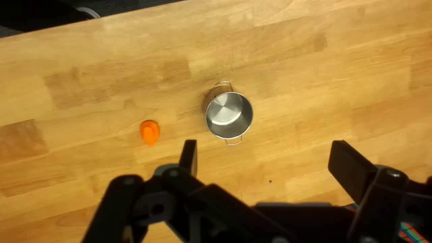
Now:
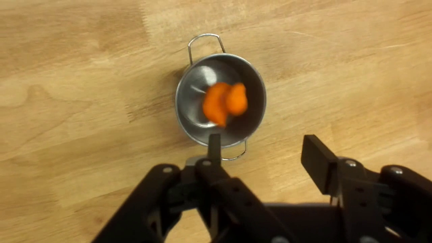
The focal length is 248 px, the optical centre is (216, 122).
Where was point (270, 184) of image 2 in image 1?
[254, 157]
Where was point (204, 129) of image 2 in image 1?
[219, 126]
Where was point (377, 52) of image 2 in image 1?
[329, 82]
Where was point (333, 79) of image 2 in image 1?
[299, 98]
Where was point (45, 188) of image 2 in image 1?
[130, 153]
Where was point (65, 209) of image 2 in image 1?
[140, 164]
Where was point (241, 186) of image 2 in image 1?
on the gripper
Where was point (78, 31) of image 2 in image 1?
[152, 70]
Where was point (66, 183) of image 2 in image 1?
[141, 150]
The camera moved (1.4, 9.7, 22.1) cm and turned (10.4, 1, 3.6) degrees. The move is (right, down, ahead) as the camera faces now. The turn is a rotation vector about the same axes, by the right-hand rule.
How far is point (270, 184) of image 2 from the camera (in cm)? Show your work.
In image 1: (254, 157)
Lens distortion: small
Without the rotation = (254, 157) rotated by (-10.4, -1, -3.6) degrees = (255, 202)
Shift in y = 202 − 184 = 18 px
Pixels from centre = 202 − 122 = 80 px
Depth = (focal length × move down − pixels from centre × move ahead) ÷ shift = (248 × 9.7 − 80 × 22.1) ÷ 18 = (2405.6 − 1768) ÷ 18 = 637.6 ÷ 18 = 35.4 cm
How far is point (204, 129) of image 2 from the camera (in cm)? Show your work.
In image 1: (219, 126)
Lens distortion: small
Without the rotation = (219, 126) rotated by (-10.4, -1, -3.6) degrees = (216, 172)
Shift in y = 172 − 129 = 43 px
Pixels from centre = 172 − 122 = 50 px
Depth = (focal length × move down − pixels from centre × move ahead) ÷ shift = (248 × 9.7 − 50 × 22.1) ÷ 43 = (2405.6 − 1105) ÷ 43 = 1300.6 ÷ 43 = 30.2 cm
